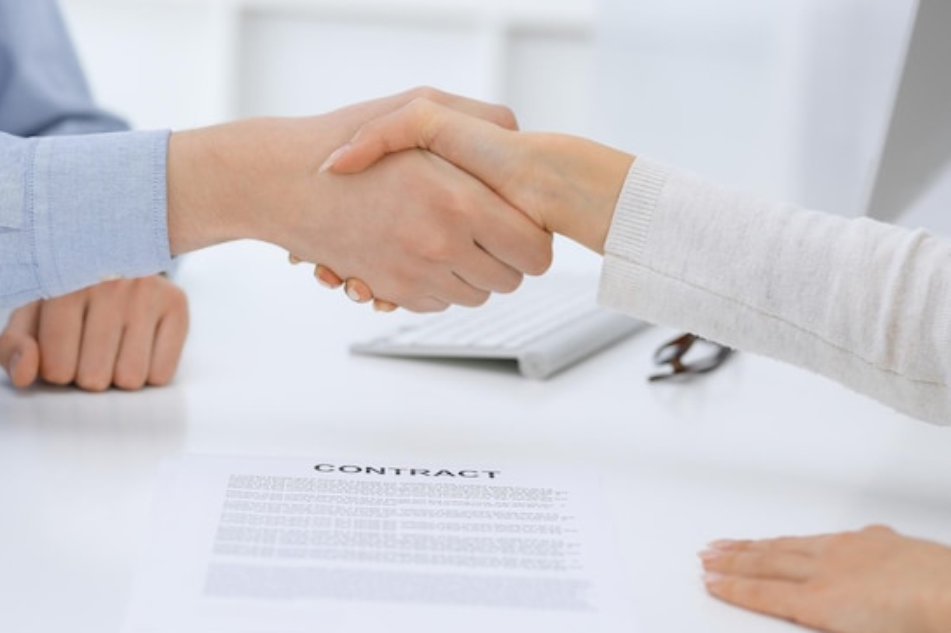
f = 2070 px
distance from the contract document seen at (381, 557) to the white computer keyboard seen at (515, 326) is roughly 0.35 meters
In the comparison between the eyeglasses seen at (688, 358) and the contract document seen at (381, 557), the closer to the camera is the contract document.
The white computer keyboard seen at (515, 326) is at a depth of 1.21 meters.
